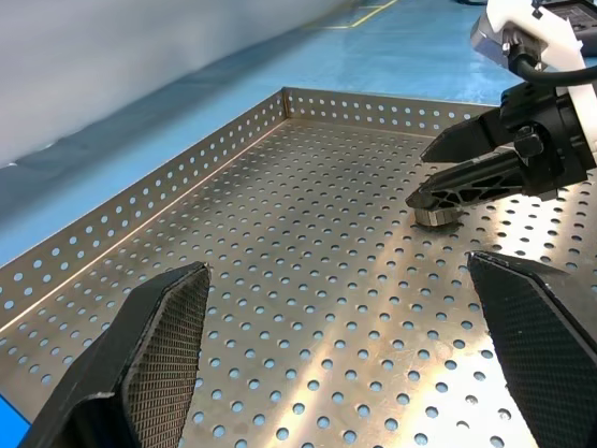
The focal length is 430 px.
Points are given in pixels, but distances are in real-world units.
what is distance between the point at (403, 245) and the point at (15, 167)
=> About 19.1 inches.
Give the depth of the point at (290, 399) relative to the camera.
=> About 8.8 inches.
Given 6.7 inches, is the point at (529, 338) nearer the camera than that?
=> Yes.
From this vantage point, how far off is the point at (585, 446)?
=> About 2.6 inches.
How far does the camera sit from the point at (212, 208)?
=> About 14.8 inches.
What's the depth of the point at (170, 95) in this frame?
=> About 25.7 inches.
